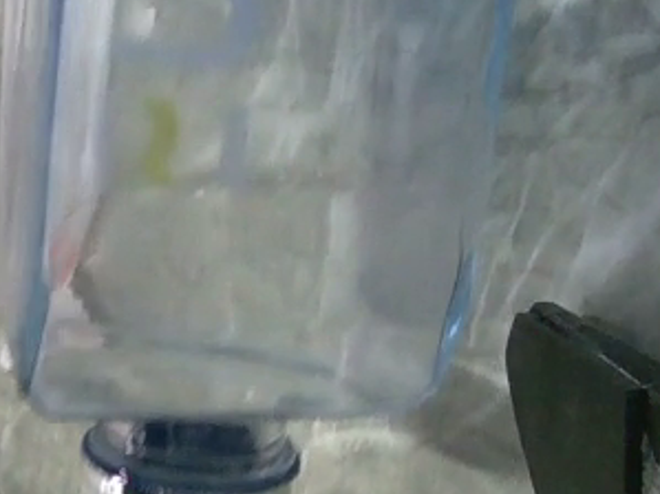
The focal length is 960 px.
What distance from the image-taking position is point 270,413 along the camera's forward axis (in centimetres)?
13.8

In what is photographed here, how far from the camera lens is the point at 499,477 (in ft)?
0.54

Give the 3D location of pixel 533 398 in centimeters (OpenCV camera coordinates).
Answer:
(2.9, 2.2, 14.1)

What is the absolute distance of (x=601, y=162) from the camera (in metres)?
0.15

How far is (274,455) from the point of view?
0.15 meters

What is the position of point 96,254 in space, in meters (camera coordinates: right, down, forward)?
(-0.029, 0.001, 0.118)

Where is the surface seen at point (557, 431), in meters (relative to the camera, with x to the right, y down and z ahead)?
(0.030, 0.024, 0.130)

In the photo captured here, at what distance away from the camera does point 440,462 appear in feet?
0.57

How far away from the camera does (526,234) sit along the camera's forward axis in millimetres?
160

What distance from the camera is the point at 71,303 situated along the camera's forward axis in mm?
118

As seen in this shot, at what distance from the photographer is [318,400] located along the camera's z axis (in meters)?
0.14

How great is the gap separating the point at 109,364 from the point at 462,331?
0.229 feet

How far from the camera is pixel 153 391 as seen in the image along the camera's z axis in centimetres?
12.6
